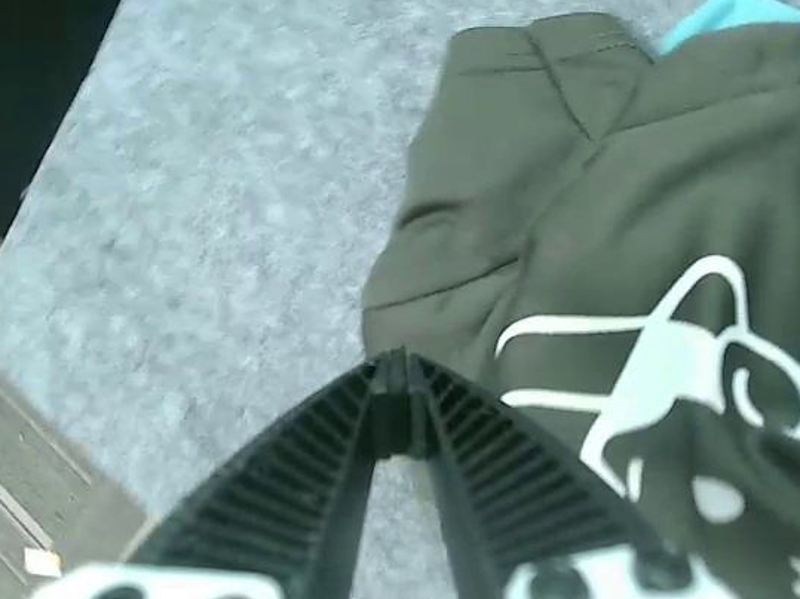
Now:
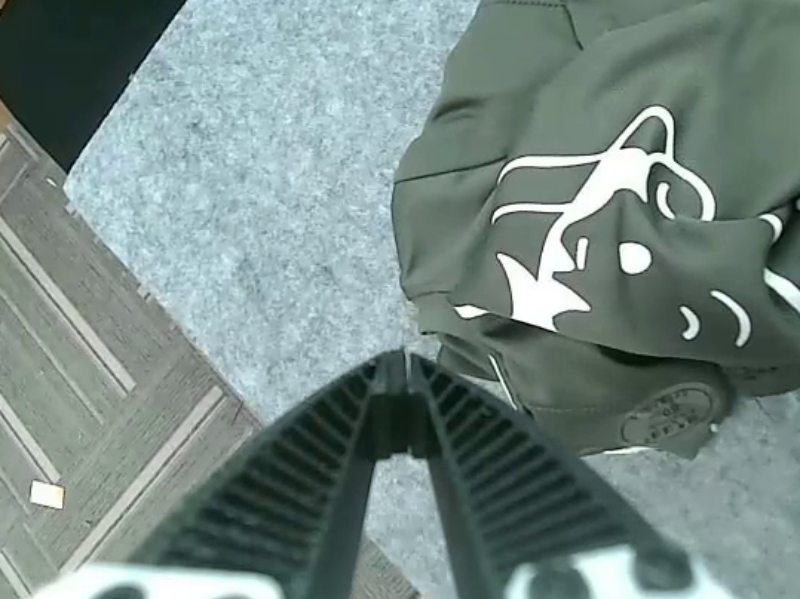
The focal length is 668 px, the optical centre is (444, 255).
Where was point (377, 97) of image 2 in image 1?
[326, 198]
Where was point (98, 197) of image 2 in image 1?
[8, 339]
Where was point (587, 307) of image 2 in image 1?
hidden
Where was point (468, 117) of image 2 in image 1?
[443, 224]
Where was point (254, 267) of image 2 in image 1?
[204, 415]
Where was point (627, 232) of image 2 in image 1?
[702, 458]
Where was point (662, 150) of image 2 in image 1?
[732, 321]
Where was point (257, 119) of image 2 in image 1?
[183, 234]
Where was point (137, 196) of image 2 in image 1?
[53, 335]
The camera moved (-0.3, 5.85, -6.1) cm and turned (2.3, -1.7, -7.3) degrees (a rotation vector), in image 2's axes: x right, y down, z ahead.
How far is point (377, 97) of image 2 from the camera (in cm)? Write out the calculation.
In image 1: (326, 198)
Lens distortion: small
With the camera's turn undone = (326, 198) rotated by (-2.3, 1.7, 7.3) degrees = (353, 212)
Disparity in y = 212 - 97 = 115 px
Pixels from centre = 212 - 255 = -43 px
Depth = (focal length * move down - pixels from centre * move ahead) / disparity = (668 * 5.85 - (-43) * (-6.1)) / 115 = (3907.8 - 262.3) / 115 = 3645.5 / 115 = 31.7 cm
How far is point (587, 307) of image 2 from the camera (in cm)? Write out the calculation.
In image 1: hidden, so can't triangulate
Estimated depth ~ 20.3 cm
